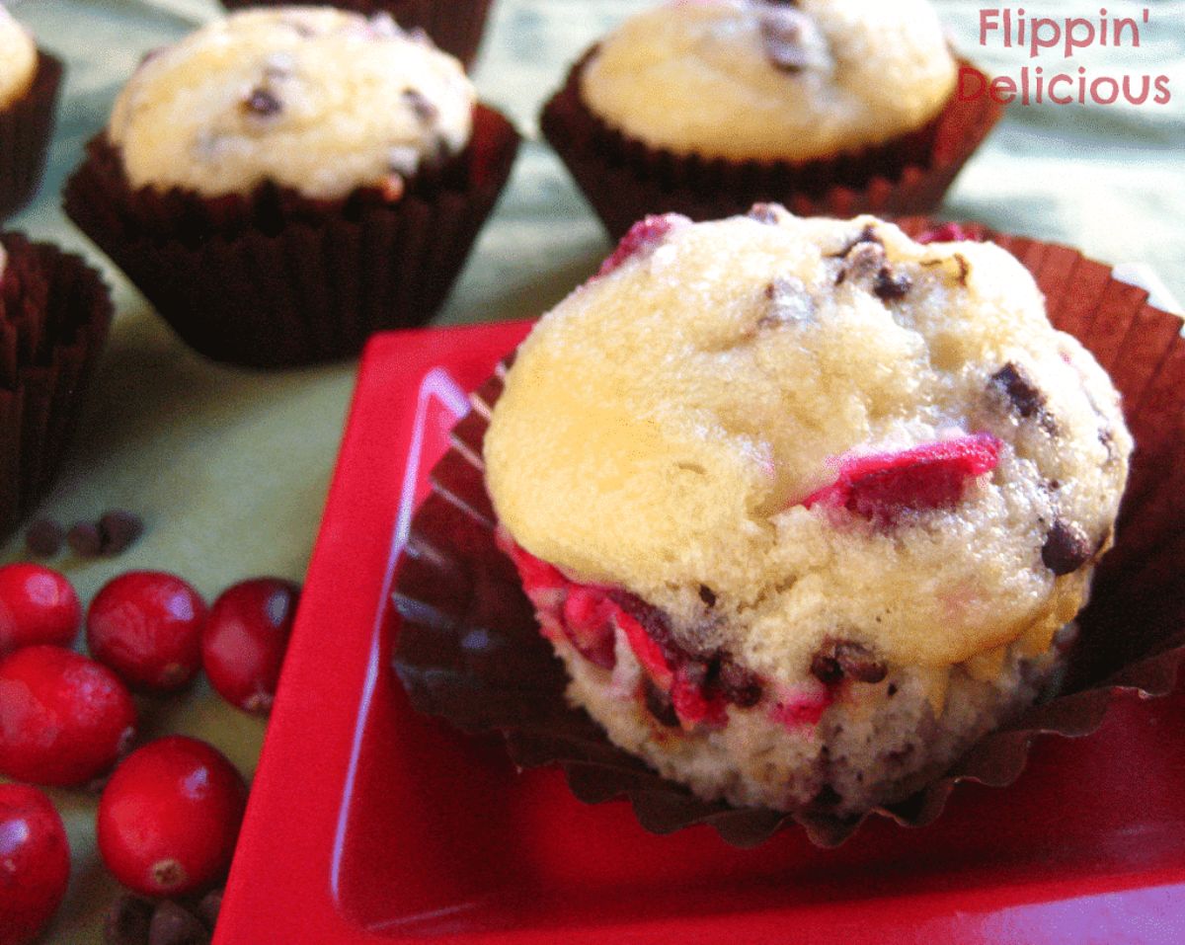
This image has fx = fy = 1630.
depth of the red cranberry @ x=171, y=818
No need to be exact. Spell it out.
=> eighteen centimetres
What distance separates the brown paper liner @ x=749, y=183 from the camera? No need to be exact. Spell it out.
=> twenty-five centimetres
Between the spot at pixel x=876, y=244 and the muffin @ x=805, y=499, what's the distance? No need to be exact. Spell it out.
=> three centimetres
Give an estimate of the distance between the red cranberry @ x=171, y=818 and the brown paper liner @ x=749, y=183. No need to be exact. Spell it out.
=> thirteen centimetres
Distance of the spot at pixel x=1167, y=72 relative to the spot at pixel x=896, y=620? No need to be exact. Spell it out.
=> fifteen centimetres
